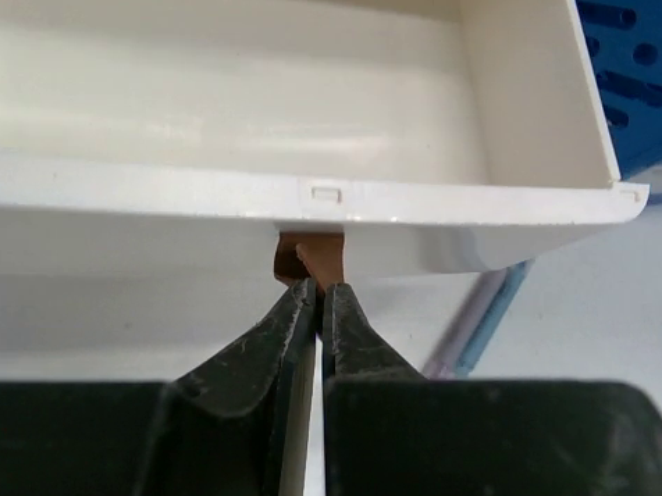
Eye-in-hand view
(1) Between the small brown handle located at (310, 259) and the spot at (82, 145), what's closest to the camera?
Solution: The small brown handle located at (310, 259)
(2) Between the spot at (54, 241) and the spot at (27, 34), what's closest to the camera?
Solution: The spot at (54, 241)
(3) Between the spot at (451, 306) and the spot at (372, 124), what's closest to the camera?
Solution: The spot at (372, 124)
